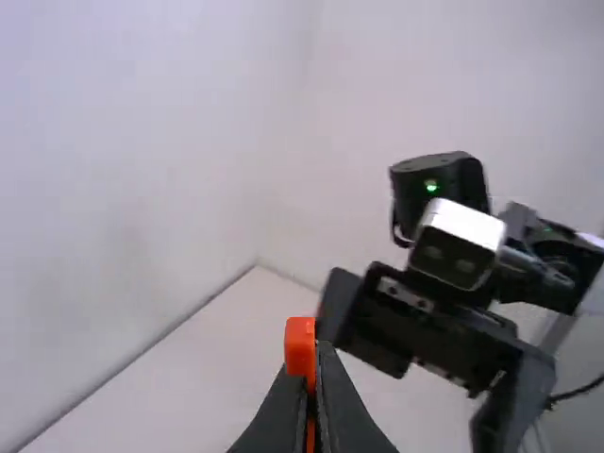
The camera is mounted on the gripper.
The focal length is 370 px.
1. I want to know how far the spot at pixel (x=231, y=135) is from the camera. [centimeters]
72.8 centimeters.
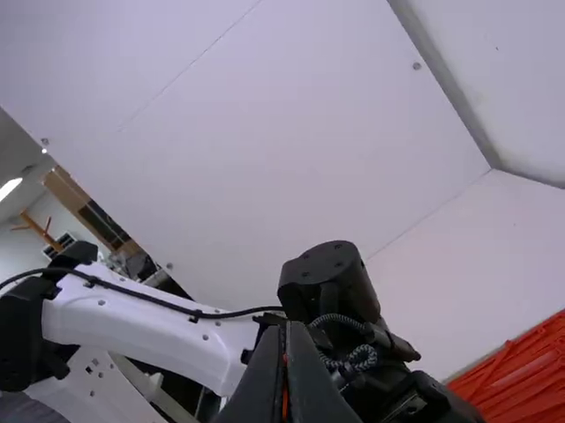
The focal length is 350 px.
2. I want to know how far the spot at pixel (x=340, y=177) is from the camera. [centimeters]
80.3 centimeters.
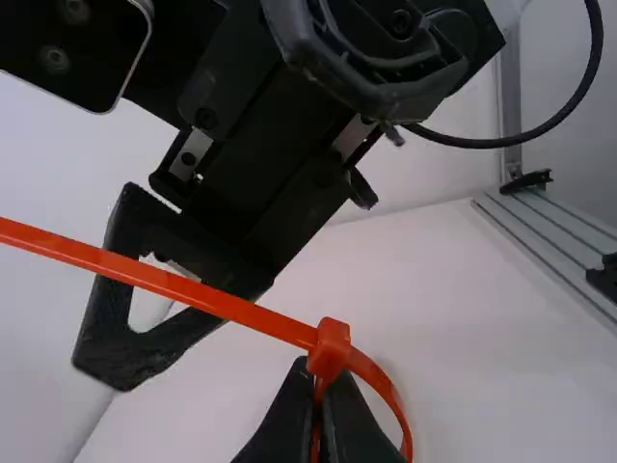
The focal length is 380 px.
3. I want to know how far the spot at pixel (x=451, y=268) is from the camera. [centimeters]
65.1 centimeters.
